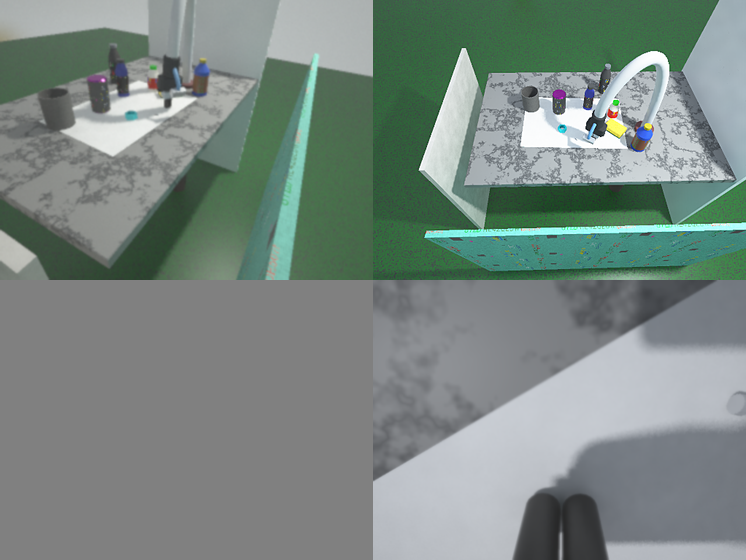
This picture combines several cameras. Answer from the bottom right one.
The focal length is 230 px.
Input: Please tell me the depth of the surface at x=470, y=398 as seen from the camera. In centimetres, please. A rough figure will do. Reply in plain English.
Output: The camera sees the surface at x=470, y=398 at a depth of 8 centimetres.
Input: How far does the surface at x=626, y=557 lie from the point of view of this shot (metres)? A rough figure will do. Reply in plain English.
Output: In this image, the depth of the surface at x=626, y=557 is roughly 0.10 metres.
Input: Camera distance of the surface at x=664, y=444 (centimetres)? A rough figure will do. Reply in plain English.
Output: The surface at x=664, y=444 lies at roughly 9 centimetres from the camera.
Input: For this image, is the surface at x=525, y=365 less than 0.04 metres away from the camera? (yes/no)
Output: no
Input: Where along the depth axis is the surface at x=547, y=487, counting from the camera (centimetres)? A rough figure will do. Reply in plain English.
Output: The surface at x=547, y=487 appears at a camera distance of 9 centimetres.
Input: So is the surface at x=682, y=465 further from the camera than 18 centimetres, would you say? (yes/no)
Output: no
